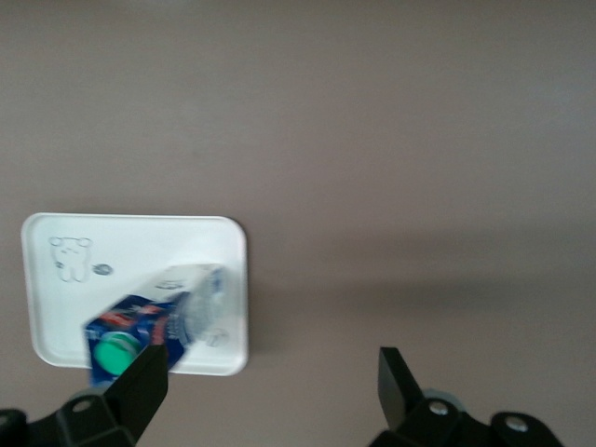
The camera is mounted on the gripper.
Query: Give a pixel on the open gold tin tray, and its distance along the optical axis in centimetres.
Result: I don't see the open gold tin tray anywhere in the frame.
Query: Compare the point at (435, 321) with the point at (99, 427): which one is closer to the camera?
Result: Closer: the point at (99, 427)
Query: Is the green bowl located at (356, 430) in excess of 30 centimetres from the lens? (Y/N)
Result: I can't find the green bowl in this picture.
Query: Judge whether the tray located at (149, 244) lies more than 97 centimetres away from the camera. (Y/N)
Result: N.
Query: Which lies at the greater depth: the point at (442, 380) or the milk?
Result: The point at (442, 380) is the farther one.
